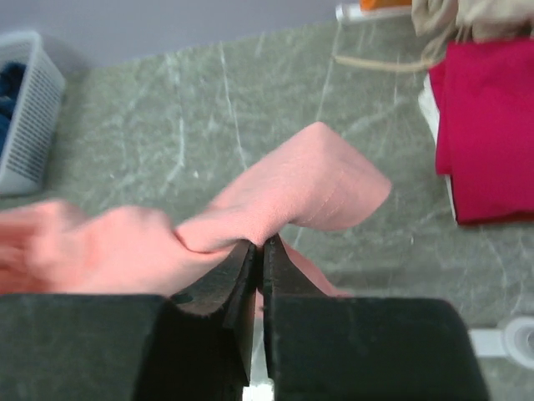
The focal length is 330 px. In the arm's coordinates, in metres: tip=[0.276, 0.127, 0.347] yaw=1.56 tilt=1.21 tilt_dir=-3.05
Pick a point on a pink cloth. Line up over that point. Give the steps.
Pink cloth: at (293, 193)
Going straight down, the gripper lands at: (261, 239)
Offset right in the image: about 0.016 m
Offset up in the image: about 0.020 m
Image right, in the arm's axes = (cos(yaw), sin(yaw)) = (cos(1.56), sin(1.56)) = (0.011, 1.000)
Image up, in the arm's axes = (-sin(yaw), cos(yaw)) = (-1.000, 0.011)
Move = offset right * image right + offset up * image up = 0.016 * (0.011, 1.000) + 0.020 * (-1.000, 0.011) = (-0.020, 0.016) m
New position = tip + move = (0.276, 0.127) + (-0.020, 0.016) = (0.256, 0.143) m
Distance to move = sqrt((-0.020)^2 + 0.016^2) = 0.026 m
Lined up before the move (within 0.02 m)? 0.026 >= 0.02, so no
